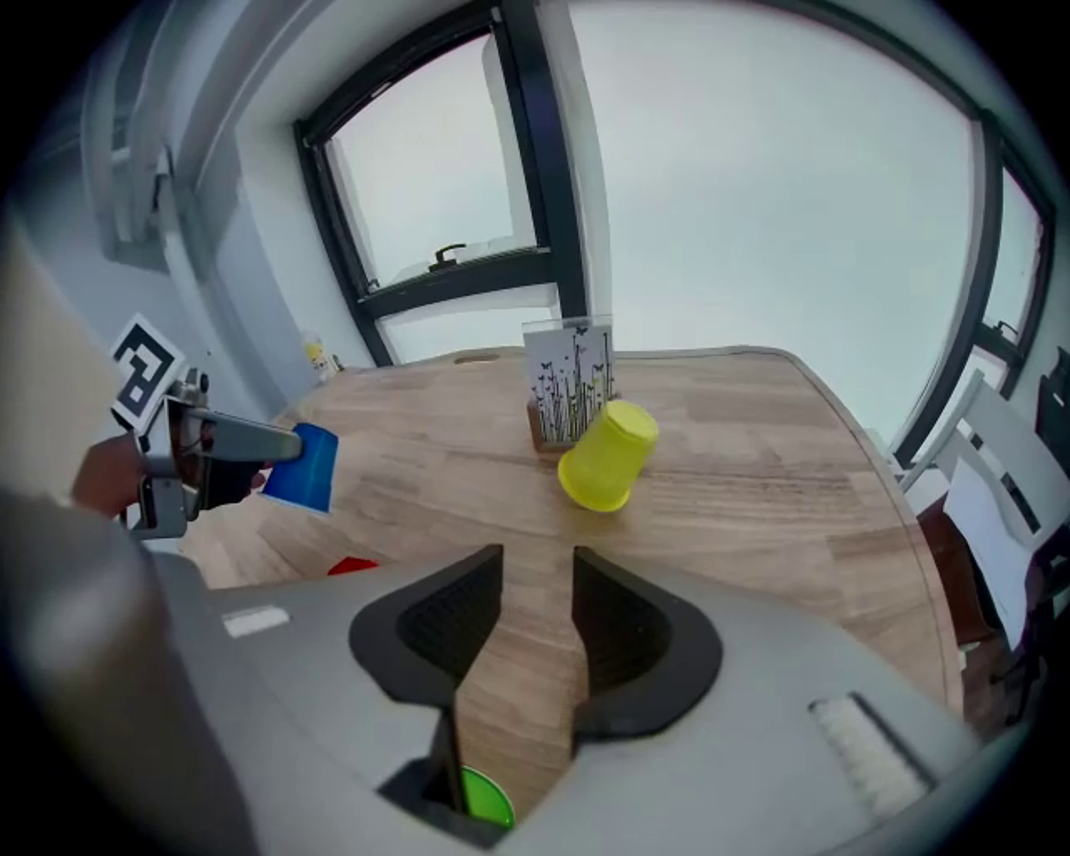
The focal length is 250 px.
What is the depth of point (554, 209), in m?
0.510
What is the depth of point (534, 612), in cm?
16.6
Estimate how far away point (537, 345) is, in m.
0.249
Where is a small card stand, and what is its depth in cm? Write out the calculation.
Location: (564, 388)
Opposite edges: (531, 386), (612, 380)
Apparent size = sqrt((612 - 531)^2 + (386 - 380)^2) = 81 px
True size ≈ 8.6 cm
Distance = focal length * true size / apparent size = 250 * 8.6 / 81 = 26.5 cm
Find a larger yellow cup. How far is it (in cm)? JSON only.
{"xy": [606, 457], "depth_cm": 18.8}
